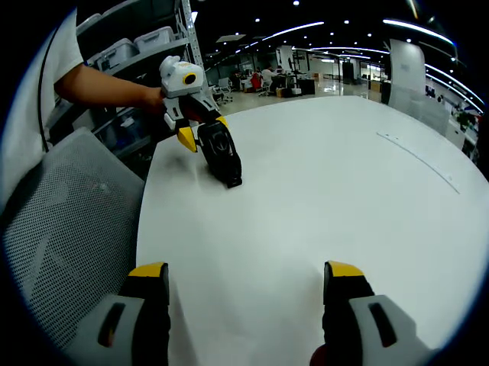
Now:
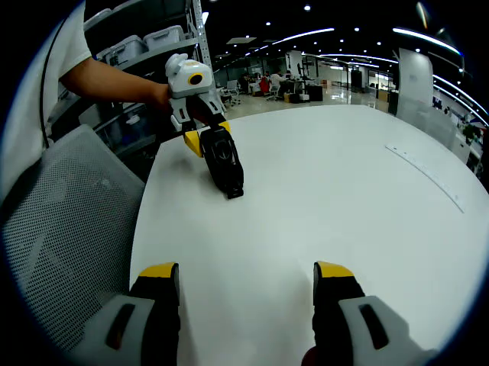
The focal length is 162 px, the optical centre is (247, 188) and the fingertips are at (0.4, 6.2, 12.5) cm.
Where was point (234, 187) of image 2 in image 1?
[232, 176]
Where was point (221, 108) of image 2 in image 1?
[214, 105]
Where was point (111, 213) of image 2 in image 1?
[113, 213]
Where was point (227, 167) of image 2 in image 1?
[225, 158]
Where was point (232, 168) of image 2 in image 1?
[230, 158]
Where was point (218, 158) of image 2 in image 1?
[215, 150]
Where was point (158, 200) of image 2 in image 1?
[159, 196]
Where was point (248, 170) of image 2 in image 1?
[246, 161]
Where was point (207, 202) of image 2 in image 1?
[206, 193]
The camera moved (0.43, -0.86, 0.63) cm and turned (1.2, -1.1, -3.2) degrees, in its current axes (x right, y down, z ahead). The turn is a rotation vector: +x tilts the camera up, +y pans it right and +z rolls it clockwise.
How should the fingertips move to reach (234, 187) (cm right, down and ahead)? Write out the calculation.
Match in image 1: (232, 176)
Lens distortion: small
Without the rotation = (232, 176) rotated by (-1.2, 1.1, 3.2) degrees = (236, 179)
Parallax in y = 179 - 187 = -8 px, too small to triangulate
Depth ≈ 22.7 cm
Right of the camera = (x - centre x) × depth / focal length = (234 - 247) × 22.7 / 162 = -1.8 cm
Down from the camera = (y - centre y) × depth / focal length = (187 - 188) × 22.7 / 162 = -0.1 cm
From the fingertips = (right, down, depth) - fingertips = (-1.8, -0.1, 22.7) - (0.4, 6.2, 12.5) = (-2.2, -6.3, 10.2) cm
Would closing now pinch that exact spot? no
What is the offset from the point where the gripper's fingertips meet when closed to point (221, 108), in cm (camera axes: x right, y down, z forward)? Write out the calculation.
Match in image 1: (214, 105)
Lens distortion: too large to triangulate
Depth ≈ 27.8 cm
Right of the camera ≈ -5.1 cm
Down from the camera ≈ -15.2 cm
From the fingertips = (right, down, depth) - fingertips = (-5.1, -15.2, 27.8) - (0.4, 6.2, 12.5) = (-5.5, -21.4, 15.3) cm
Would closing now pinch that exact spot? no
